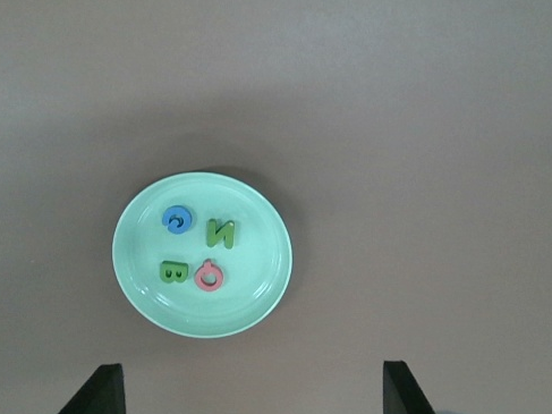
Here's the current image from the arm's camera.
The sideways correction needed to align the end effector with the green plate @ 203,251 is 3.0 inches left.
Ignoring sideways offset, the green plate is ahead of the fingertips along the gripper's pointing direction by 13.4 inches.
In the pointing direction, the distance still to close between the jaws and the small green plastic letter @ 226,231 is 13.1 inches.
To line the gripper up with the small green plastic letter @ 226,231, it needs to move 1.9 inches left.
